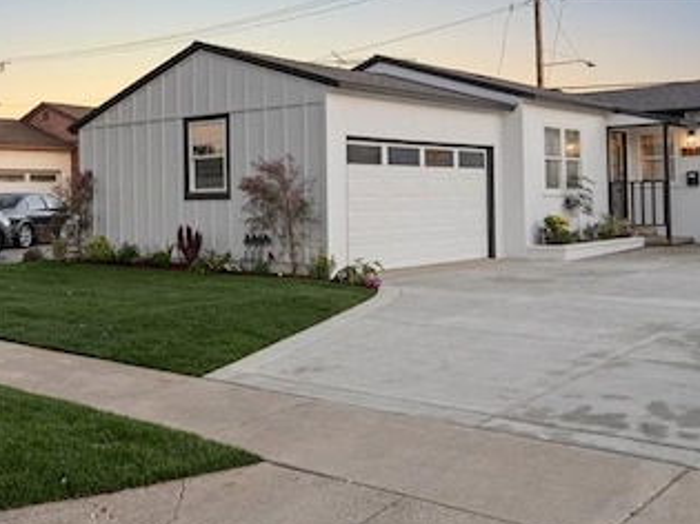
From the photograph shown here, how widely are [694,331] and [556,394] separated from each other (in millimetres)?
2900

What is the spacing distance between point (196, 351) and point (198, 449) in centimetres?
272

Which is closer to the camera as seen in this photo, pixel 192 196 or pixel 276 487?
pixel 276 487

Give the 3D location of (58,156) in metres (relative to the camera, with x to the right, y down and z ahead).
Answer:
(-10.11, -3.66, 27.85)

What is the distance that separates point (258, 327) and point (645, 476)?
4674mm

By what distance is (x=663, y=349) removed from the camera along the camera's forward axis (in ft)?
24.4

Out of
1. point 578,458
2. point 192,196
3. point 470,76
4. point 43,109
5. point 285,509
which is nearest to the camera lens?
point 285,509

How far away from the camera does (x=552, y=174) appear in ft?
58.5

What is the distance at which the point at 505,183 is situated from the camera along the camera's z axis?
55.6ft

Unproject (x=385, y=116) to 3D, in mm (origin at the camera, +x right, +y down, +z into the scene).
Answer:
(592, -2485, 14033)

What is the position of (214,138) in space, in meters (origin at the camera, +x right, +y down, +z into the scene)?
(-2.42, -2.20, 14.49)

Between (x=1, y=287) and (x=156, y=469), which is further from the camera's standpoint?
(x=1, y=287)

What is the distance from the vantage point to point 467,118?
15989 mm

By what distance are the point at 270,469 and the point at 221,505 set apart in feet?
1.73

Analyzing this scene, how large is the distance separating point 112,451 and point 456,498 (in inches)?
72.6

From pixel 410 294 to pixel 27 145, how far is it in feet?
65.5

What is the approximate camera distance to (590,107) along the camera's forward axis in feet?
63.3

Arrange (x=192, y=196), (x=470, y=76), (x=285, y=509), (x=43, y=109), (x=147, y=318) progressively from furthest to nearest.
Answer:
(x=43, y=109)
(x=470, y=76)
(x=192, y=196)
(x=147, y=318)
(x=285, y=509)

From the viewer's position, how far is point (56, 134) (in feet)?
98.0

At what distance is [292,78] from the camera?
13188 mm

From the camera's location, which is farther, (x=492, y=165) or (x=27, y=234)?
(x=27, y=234)

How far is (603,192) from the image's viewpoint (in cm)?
1988

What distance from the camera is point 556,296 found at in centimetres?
1076
